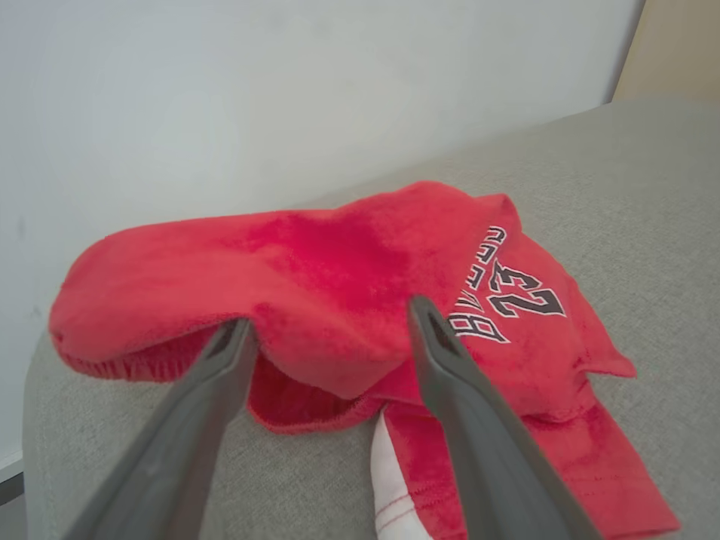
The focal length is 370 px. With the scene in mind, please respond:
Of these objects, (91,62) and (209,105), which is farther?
(209,105)

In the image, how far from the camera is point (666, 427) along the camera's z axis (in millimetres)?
157

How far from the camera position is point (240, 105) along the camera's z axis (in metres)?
0.435

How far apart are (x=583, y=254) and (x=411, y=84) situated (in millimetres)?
418

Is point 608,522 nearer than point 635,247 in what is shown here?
Yes

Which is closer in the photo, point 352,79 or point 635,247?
point 635,247

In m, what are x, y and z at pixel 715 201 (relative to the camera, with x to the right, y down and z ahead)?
(0.284, -0.054, 0.295)

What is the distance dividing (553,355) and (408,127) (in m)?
0.516

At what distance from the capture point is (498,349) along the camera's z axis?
15.0 centimetres

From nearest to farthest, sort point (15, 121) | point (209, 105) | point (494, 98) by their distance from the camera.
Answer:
point (15, 121) → point (209, 105) → point (494, 98)

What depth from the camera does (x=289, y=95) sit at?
1.515 ft

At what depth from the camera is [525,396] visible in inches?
5.56

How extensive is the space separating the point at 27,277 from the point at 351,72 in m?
0.459

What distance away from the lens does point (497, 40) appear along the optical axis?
23.99 inches

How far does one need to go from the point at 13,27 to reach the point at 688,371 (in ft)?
1.684

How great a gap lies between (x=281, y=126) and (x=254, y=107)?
4.3cm

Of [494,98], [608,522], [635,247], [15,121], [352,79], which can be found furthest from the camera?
[494,98]

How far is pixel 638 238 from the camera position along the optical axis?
259mm

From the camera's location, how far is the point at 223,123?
0.435 m

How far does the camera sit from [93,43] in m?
0.318

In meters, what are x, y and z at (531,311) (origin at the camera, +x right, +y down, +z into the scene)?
(0.077, 0.019, 0.168)

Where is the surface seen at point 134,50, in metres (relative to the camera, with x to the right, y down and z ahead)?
(-0.217, -0.212, 0.342)

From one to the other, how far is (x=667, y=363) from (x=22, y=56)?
1.646 ft
